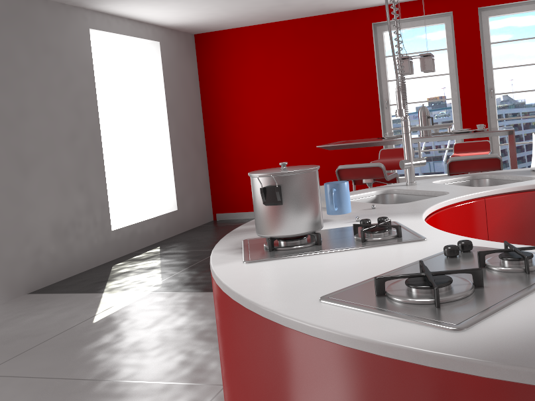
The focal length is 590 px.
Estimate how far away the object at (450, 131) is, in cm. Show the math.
Edge pixels: (437, 133), (464, 132)
Physical size ~ 24.7 cm
Apparent size = sqrt((464 - 437)**2 + (133 - 132)**2) = 27 px
Depth = focal length * physical size / apparent size = 590 * 24.7 / 27 = 539.7 cm
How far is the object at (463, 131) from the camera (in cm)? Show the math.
Edge pixels: (451, 132), (473, 130)
Physical size ~ 18.8 cm
Apparent size = sqrt((473 - 451)**2 + (132 - 130)**2) = 22 px
Depth = focal length * physical size / apparent size = 590 * 18.8 / 22 = 504.2 cm
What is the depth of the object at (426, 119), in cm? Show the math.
Edge pixels: (424, 105), (427, 136)
Physical size ~ 28.5 cm
Apparent size = sqrt((427 - 424)**2 + (136 - 105)**2) = 31 px
Depth = focal length * physical size / apparent size = 590 * 28.5 / 31 = 542.4 cm
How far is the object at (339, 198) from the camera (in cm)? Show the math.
Edge pixels: (336, 181), (339, 214)
Physical size ~ 10.8 cm
Apparent size = sqrt((339 - 336)**2 + (214 - 181)**2) = 33 px
Depth = focal length * physical size / apparent size = 590 * 10.8 / 33 = 193.1 cm
